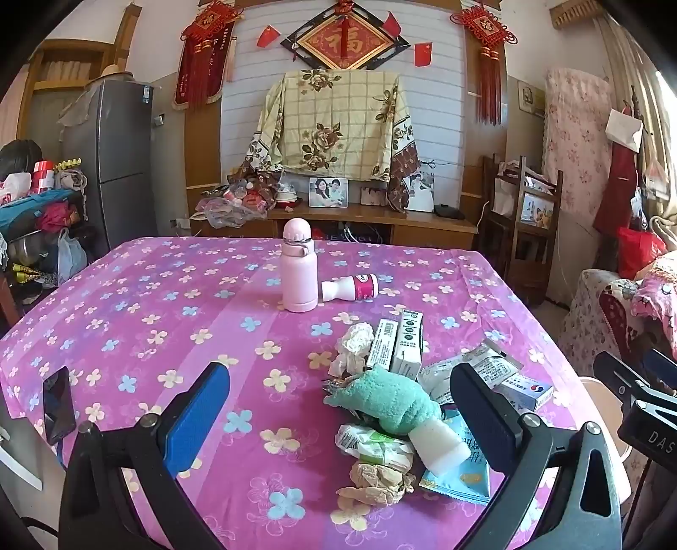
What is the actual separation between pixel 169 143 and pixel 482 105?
240.8 centimetres

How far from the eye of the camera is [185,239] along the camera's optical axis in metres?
0.88

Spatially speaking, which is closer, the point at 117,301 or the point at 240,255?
the point at 117,301

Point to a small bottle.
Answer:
(350, 289)

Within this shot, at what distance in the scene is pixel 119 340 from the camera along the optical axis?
360 millimetres

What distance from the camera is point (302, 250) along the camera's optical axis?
428 mm

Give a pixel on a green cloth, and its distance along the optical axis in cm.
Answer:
[381, 395], 23.4 cm

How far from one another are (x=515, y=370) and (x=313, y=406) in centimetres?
26.3

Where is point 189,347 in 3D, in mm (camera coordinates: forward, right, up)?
(374, -246, -94)

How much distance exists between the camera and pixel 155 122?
1428 mm

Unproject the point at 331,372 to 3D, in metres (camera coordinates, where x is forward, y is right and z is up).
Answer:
(0.346, -0.009, -0.112)

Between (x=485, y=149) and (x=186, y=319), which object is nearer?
(x=186, y=319)

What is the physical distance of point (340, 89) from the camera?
1264 millimetres

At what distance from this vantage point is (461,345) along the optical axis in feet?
1.32

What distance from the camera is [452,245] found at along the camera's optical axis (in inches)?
59.04

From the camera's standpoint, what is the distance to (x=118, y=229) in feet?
3.89

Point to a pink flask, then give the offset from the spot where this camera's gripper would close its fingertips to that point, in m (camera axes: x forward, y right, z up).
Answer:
(298,266), offset (0.307, -0.066, 0.076)

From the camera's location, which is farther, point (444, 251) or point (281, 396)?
point (444, 251)

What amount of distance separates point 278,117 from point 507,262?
5.453ft

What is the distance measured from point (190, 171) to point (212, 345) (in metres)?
1.87

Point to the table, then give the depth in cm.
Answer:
(148, 305), 47.1 cm
